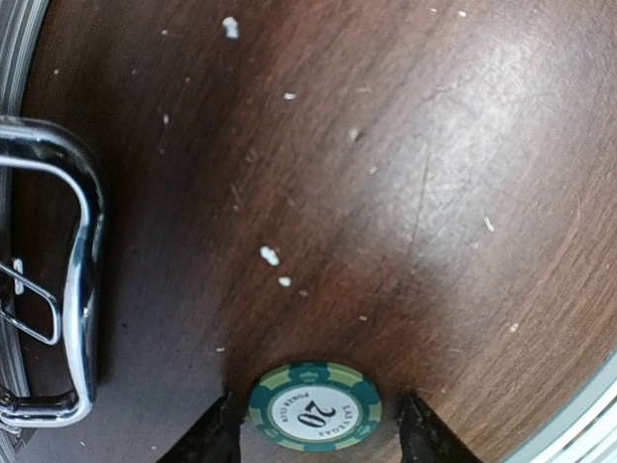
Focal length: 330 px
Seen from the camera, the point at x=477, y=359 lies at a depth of 3.3 inches.
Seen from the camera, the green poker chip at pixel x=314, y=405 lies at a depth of 3.5 inches.
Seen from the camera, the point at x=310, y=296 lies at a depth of 3.1 inches.
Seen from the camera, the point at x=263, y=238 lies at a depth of 2.9 inches.
